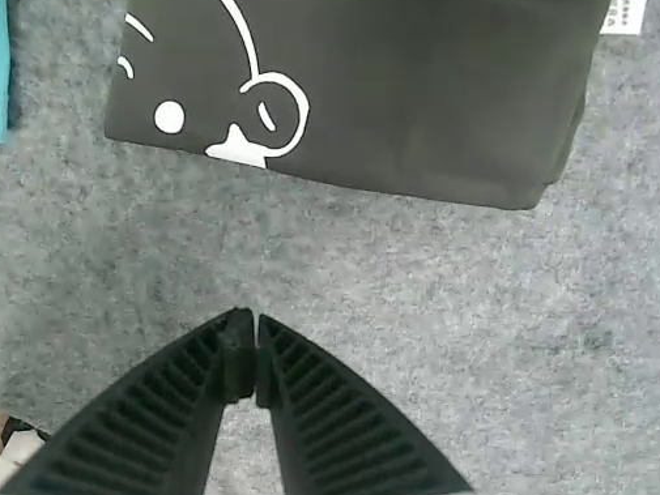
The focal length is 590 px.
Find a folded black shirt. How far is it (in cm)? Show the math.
Position in the image: (386, 50)
Edge pixels: (127, 8), (589, 65)
Size in pixels = √((589 − 127)² + (65 − 8)²) = 466 px
True size ≈ 15.3 cm
Distance = focal length × true size / size in pixels = 590 × 15.3 / 466 = 19.4 cm
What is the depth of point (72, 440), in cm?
8.8
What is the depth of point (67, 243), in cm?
23.4
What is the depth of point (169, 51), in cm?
19.6
